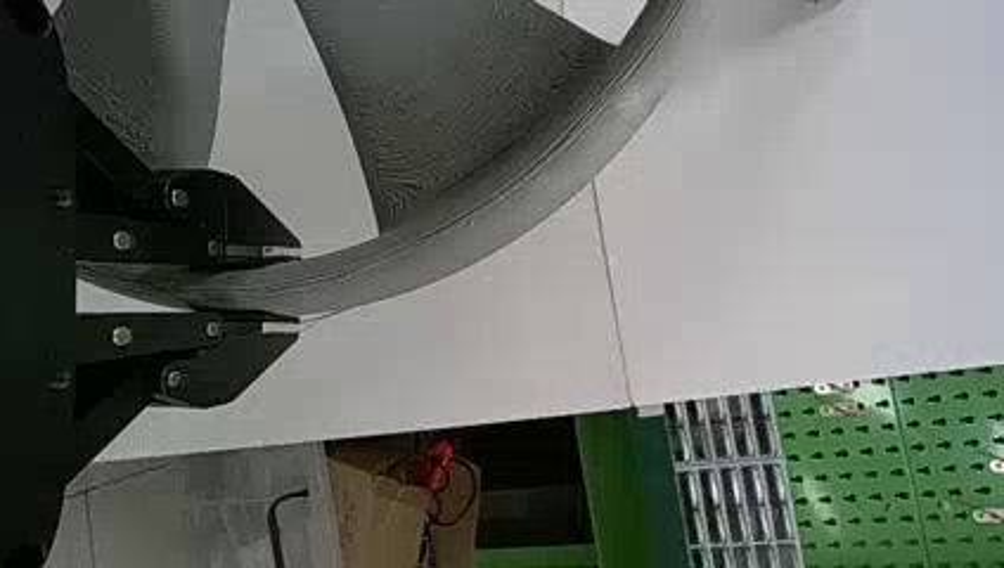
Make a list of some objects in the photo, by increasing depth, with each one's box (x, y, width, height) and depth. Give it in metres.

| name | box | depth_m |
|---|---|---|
| cardboard box | [329, 443, 152, 125] | 0.783 |
| green pegboard | [893, 369, 111, 199] | 1.060 |
| green pegboard | [774, 381, 152, 187] | 1.098 |

